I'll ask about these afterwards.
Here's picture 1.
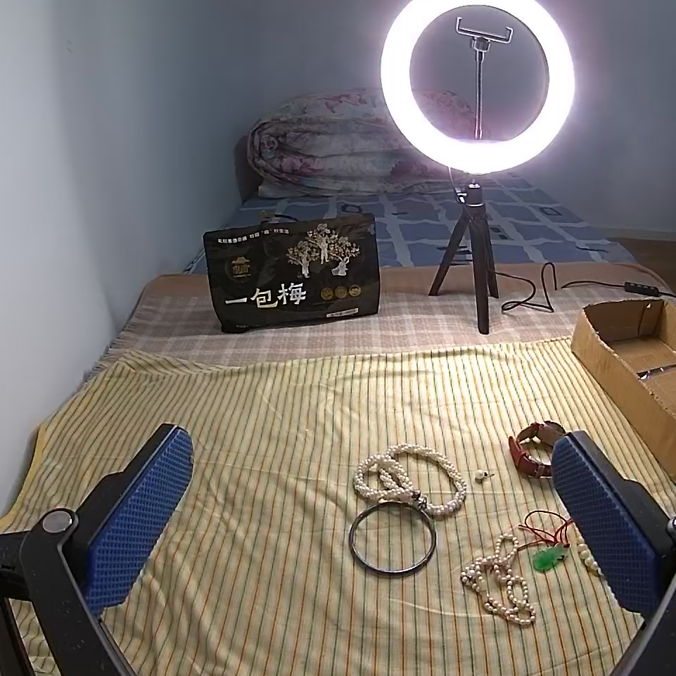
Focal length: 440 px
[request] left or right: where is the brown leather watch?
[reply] Right
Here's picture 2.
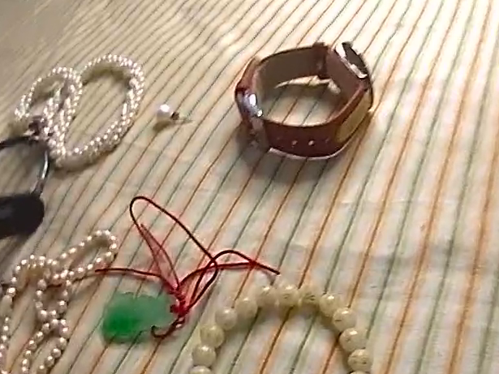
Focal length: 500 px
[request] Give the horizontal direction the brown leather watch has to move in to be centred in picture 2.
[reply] Left
